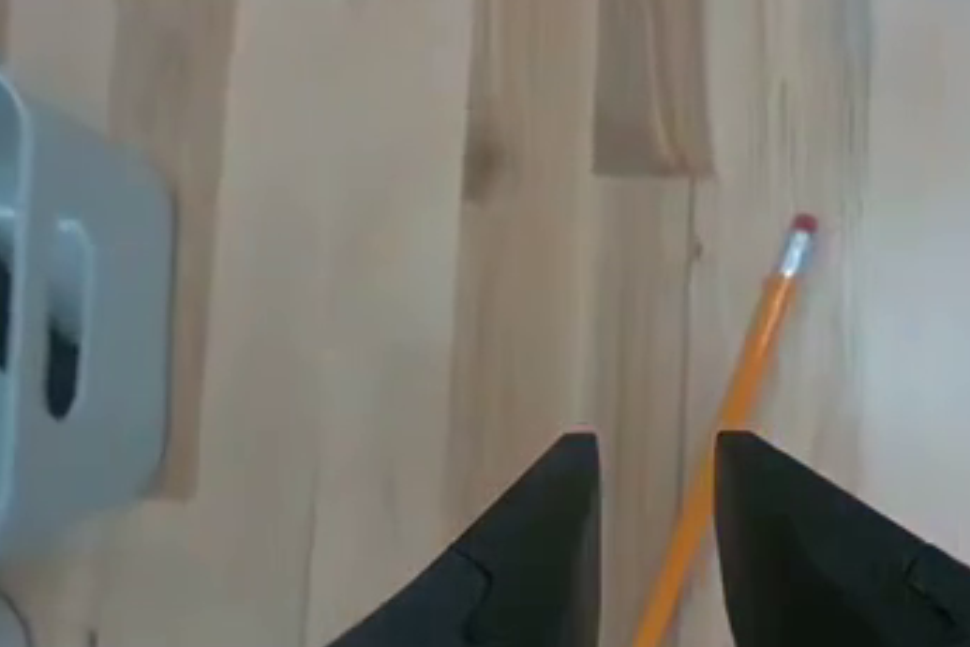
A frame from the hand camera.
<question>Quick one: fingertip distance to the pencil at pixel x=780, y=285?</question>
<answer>18.7 cm</answer>
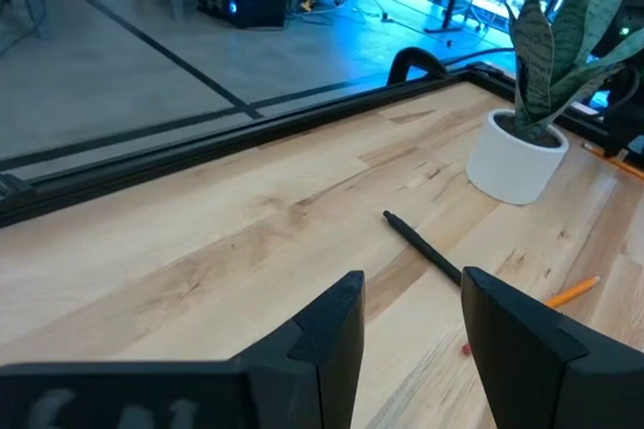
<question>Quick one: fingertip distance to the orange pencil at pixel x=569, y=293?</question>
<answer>29.6 cm</answer>
